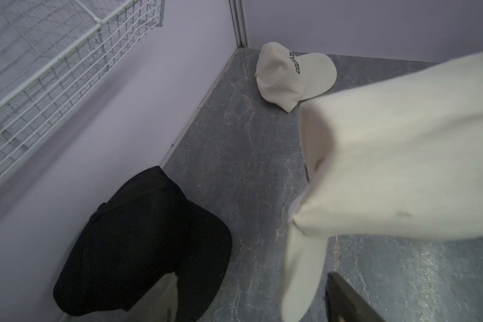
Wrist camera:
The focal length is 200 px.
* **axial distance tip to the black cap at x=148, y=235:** 15.2 cm.
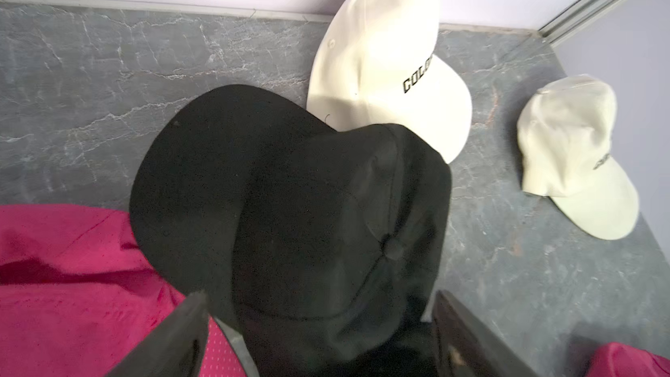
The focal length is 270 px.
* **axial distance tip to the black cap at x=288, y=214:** 8.0 cm.
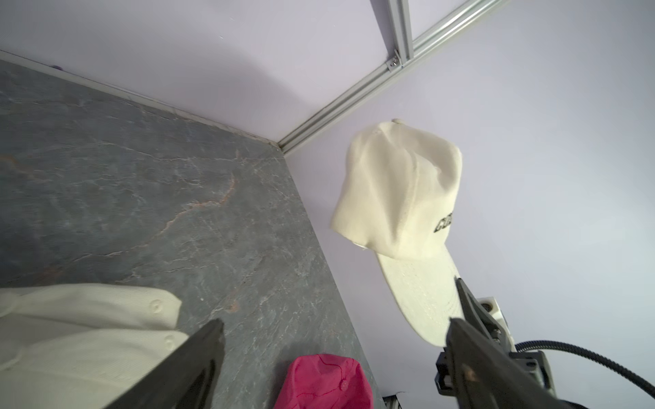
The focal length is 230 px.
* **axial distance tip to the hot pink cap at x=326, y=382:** 13.4 cm.
